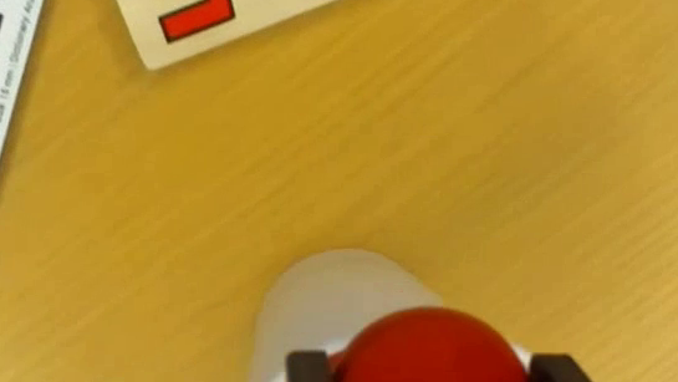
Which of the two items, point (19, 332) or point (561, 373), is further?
point (19, 332)

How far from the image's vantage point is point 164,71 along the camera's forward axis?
282 mm

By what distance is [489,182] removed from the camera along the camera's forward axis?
306mm

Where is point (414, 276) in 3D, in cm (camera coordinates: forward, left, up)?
(29.8, -2.4, -2.8)

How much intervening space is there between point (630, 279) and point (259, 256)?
129 millimetres

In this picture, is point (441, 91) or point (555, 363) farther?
point (441, 91)

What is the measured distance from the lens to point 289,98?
290 mm

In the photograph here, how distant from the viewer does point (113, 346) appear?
11.83 inches

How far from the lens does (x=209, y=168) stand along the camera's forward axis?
0.956 feet

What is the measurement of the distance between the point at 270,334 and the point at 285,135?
6.4cm

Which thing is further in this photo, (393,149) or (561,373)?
(393,149)

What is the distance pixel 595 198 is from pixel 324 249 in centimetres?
9.2

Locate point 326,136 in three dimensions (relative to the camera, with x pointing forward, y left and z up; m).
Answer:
(0.295, 0.004, 0.017)

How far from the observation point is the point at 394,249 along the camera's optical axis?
0.31 meters

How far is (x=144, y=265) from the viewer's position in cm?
29.6

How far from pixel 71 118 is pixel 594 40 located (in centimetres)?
16.5

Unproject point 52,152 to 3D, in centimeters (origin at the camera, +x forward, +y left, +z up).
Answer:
(28.3, 9.0, 1.2)

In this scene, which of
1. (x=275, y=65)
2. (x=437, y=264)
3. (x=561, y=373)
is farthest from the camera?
(x=437, y=264)

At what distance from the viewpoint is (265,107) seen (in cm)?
29.0

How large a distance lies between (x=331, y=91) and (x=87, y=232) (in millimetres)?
90

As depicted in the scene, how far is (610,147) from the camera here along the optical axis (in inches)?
12.20

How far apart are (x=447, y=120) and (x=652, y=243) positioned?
8.6cm

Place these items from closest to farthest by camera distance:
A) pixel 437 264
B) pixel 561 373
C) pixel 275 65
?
1. pixel 561 373
2. pixel 275 65
3. pixel 437 264
